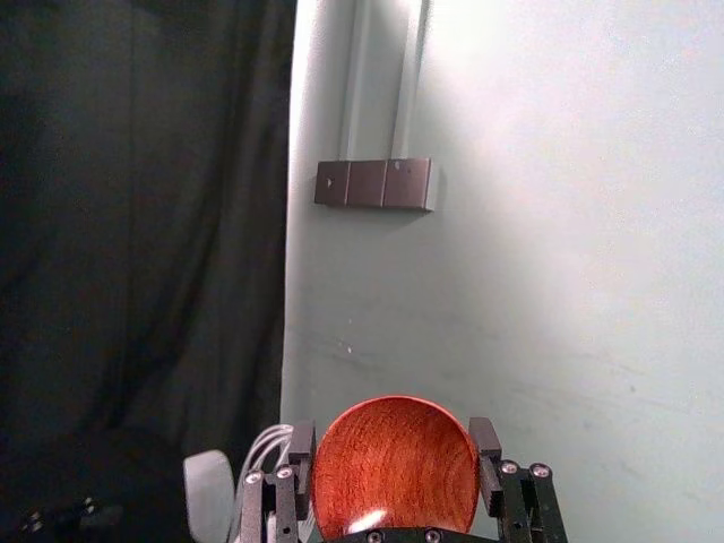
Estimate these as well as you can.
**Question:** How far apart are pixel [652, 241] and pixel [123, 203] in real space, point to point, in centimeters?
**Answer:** Around 83.3 centimeters.

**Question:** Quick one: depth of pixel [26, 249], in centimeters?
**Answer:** That's 69.3 centimeters.

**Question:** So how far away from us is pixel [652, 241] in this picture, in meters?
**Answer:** I'd estimate 0.598 meters.

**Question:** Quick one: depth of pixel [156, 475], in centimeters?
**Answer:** Roughly 69.1 centimeters.

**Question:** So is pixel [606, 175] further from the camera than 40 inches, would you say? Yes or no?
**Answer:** no

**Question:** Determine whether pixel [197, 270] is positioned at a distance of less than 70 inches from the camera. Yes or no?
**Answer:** yes

